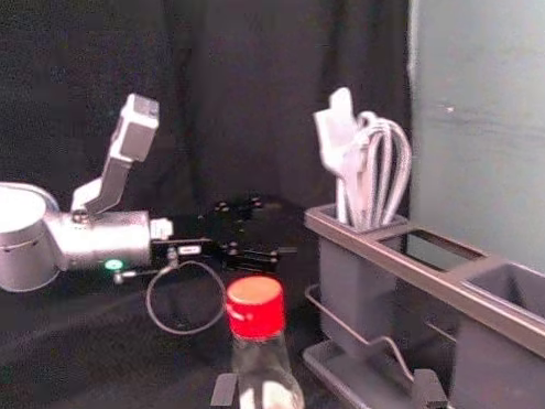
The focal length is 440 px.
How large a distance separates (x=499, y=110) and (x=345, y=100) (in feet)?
1.848

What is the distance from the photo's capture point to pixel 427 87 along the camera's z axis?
2.998ft

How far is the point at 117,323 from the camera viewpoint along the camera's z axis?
50.9cm

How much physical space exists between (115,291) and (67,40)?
42.8 centimetres

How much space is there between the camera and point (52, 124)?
2.490 ft

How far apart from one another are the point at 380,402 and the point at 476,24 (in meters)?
0.724

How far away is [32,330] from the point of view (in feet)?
1.655

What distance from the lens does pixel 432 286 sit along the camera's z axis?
257mm

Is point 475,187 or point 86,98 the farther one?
point 475,187

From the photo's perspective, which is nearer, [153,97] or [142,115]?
[142,115]

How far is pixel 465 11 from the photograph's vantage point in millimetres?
808

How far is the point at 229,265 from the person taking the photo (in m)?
0.448

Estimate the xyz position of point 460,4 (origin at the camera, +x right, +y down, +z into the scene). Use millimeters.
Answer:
(356, -377, 814)

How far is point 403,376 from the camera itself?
0.393 metres

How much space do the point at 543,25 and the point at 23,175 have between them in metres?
0.908

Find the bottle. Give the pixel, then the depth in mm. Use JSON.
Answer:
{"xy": [265, 402], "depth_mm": 225}

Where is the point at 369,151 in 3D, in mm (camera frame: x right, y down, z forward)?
(75, -41, 333)
